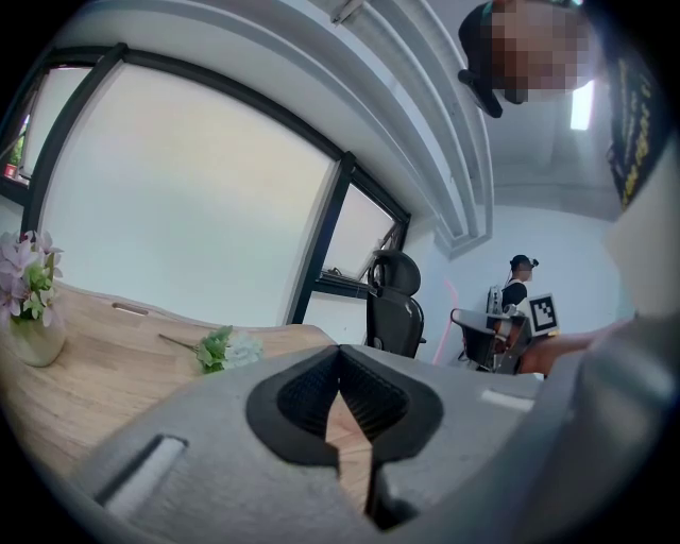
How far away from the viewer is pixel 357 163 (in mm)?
1003

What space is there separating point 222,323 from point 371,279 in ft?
2.70

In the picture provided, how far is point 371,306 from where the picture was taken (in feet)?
2.48

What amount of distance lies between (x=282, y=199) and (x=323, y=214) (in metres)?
0.26

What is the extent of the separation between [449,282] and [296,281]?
206.6 cm

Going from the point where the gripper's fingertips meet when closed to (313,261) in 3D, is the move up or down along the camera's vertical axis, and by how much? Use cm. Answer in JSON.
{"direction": "up", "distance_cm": 9.9}

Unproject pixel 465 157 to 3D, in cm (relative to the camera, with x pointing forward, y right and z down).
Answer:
(159.8, 174.5, -154.4)

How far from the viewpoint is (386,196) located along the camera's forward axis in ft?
4.06

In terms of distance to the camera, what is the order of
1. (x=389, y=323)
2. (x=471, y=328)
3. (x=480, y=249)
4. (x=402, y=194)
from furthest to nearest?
(x=480, y=249) > (x=402, y=194) > (x=389, y=323) > (x=471, y=328)

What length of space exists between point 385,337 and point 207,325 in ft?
2.21

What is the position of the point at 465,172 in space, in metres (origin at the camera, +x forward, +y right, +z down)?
(0.925, 0.967, -0.742)

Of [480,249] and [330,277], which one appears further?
[480,249]

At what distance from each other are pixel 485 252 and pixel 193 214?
2854 mm

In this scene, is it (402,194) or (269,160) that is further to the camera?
(402,194)

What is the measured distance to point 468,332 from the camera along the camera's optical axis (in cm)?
23.2

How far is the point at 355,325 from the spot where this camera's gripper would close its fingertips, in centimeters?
139.8

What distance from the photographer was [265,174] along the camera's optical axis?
2.433 feet

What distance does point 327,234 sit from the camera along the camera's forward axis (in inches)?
37.62

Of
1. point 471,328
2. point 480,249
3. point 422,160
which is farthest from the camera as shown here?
point 480,249

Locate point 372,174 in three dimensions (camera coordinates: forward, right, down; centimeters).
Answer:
(110.4, 25.2, -72.2)

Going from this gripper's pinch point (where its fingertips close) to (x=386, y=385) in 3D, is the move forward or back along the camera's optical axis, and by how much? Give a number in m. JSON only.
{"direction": "back", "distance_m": 0.046}

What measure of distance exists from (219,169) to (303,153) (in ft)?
1.61

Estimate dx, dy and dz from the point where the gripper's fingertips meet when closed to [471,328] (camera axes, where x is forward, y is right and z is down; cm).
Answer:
(11.0, 21.8, 4.8)

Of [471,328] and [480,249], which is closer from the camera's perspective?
[471,328]

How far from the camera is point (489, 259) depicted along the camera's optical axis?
165.7cm

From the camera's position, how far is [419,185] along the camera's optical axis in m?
1.07

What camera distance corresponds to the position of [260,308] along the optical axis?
0.88 m
